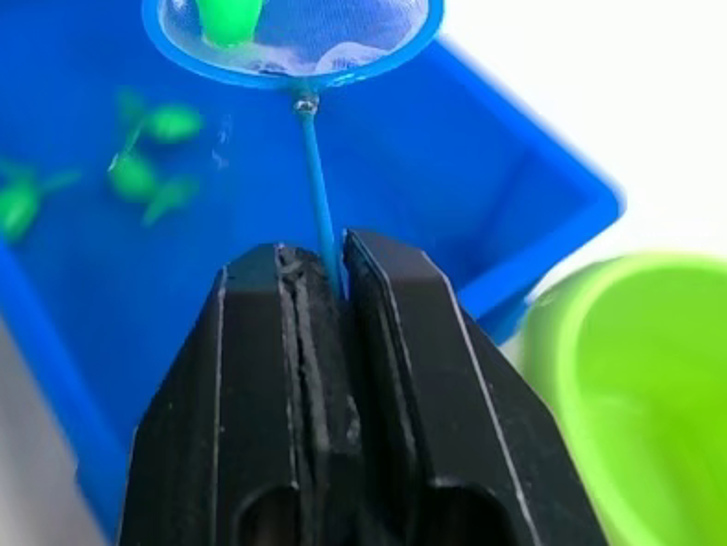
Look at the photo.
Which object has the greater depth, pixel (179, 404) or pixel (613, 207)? pixel (613, 207)
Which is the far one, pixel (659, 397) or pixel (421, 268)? pixel (659, 397)
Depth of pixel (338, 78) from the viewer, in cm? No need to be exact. 16
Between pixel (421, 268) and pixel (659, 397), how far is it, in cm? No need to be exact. 21
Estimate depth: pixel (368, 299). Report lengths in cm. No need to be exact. 8
